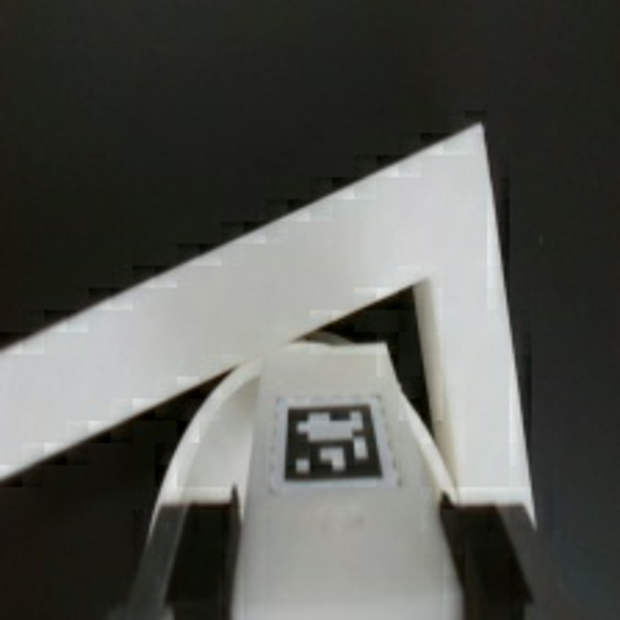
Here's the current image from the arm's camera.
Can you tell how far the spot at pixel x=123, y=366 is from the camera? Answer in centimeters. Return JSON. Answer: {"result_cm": 13.0}
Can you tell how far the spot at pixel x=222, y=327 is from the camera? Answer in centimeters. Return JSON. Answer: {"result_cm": 12.9}
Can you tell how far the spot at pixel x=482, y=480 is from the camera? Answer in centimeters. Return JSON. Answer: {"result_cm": 13.0}
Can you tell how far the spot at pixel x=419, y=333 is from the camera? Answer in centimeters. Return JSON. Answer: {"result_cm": 15.8}
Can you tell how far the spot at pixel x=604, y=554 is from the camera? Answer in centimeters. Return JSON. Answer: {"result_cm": 16.1}
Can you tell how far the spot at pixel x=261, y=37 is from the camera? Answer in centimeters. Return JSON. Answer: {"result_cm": 15.4}
